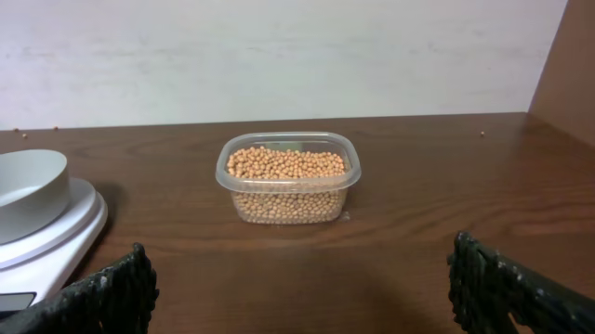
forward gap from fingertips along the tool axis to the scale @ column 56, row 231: 17 cm
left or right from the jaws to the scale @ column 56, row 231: left
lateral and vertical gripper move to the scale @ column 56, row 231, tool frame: left by 24 cm / down by 11 cm
